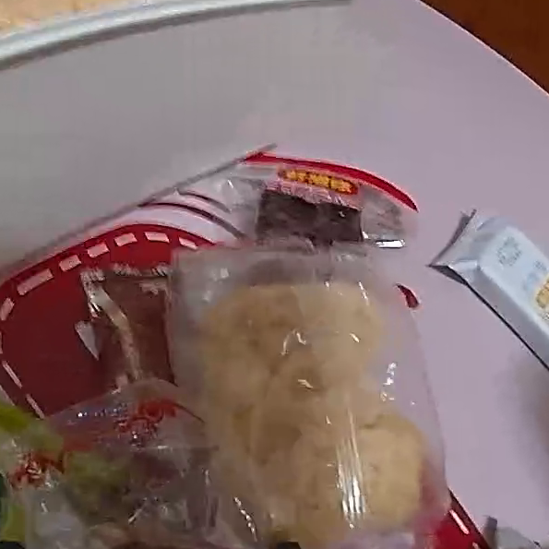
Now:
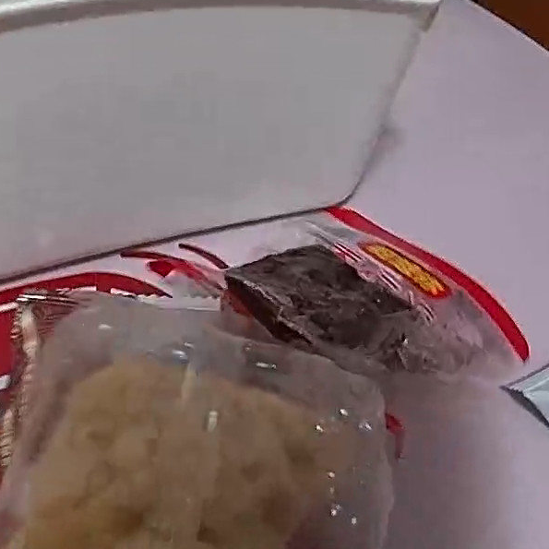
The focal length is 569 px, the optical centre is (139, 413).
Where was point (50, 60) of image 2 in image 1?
[137, 63]
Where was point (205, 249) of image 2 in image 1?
[200, 194]
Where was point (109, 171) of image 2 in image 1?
[150, 145]
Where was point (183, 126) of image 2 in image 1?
[200, 106]
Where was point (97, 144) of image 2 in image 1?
[148, 125]
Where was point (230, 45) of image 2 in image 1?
[240, 45]
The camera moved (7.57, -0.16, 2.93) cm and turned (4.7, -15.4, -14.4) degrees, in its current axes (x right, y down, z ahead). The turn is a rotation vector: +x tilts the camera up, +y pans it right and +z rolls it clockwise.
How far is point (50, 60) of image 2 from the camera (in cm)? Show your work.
Same point in image 1: (137, 63)
Lens distortion: too large to triangulate
Depth by eye: about 10.2 cm
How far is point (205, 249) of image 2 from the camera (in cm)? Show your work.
Same point in image 1: (200, 194)
Lens distortion: too large to triangulate
Depth by eye: about 16.9 cm
